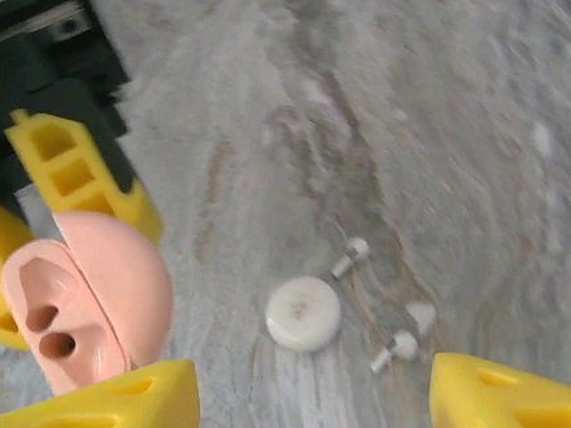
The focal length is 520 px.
Query: What's the approach distance from the fingertips to the small round pale disc near 304,314? Tell me briefly.
Result: Around 19 centimetres forward.
